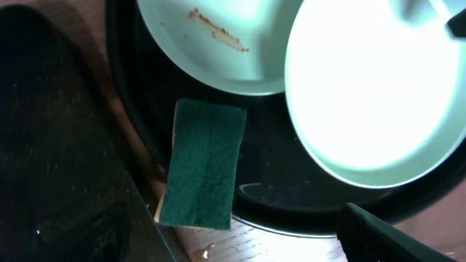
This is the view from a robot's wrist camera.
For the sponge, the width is 4.6 cm.
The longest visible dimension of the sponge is 8.6 cm.
